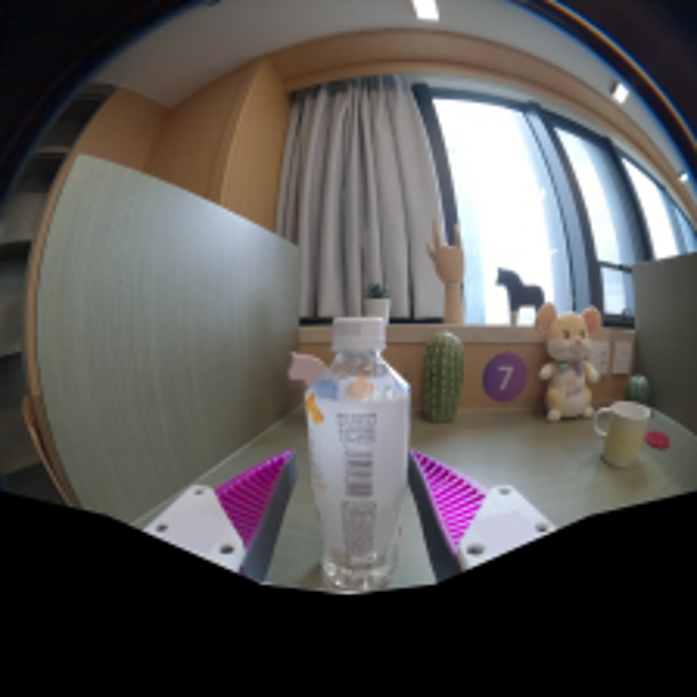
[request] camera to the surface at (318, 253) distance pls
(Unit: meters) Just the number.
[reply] 0.901
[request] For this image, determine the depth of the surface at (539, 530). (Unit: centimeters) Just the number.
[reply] 5.6
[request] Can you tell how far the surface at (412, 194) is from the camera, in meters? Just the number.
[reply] 0.863
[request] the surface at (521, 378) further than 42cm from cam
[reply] Yes.
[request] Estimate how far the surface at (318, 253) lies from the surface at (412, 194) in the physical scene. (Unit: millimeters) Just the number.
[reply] 410
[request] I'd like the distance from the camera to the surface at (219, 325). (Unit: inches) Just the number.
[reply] 14.8
